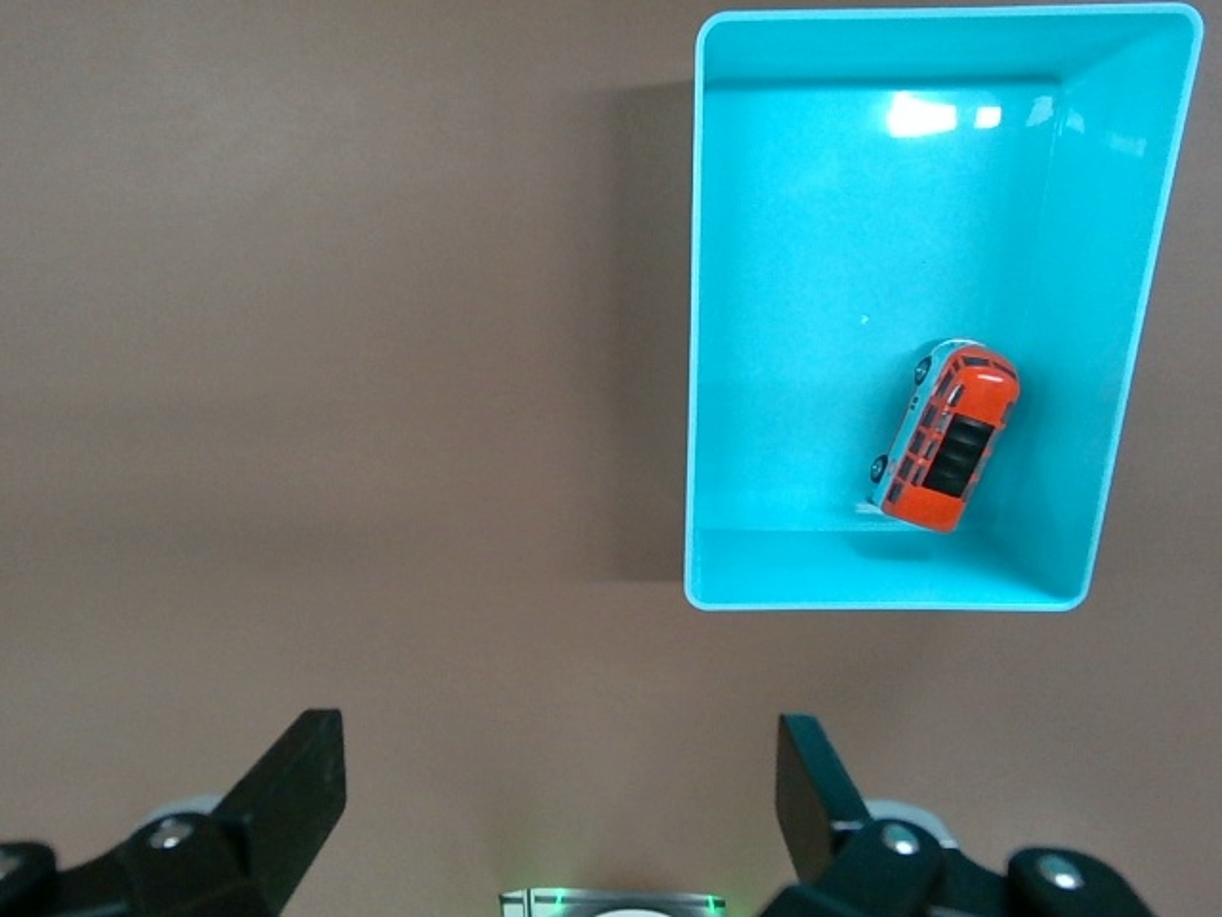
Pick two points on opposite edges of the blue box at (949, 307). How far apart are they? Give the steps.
Actual size ≈ 25.0 cm
Opposite edges: (691, 301), (1144, 312)
Size in the image = √((1144 − 691)² + (312 − 301)²) = 453 px
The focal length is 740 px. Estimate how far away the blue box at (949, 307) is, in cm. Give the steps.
Distance = focal length × actual size ÷ size in the image = 740 × 25.0 ÷ 453 = 40.8 cm
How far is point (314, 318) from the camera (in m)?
0.50
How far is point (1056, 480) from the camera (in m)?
0.45
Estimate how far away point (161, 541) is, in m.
0.55
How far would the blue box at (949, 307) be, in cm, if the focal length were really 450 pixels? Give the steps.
Distance = focal length × actual size ÷ size in the image = 450 × 25.0 ÷ 453 = 24.8 cm
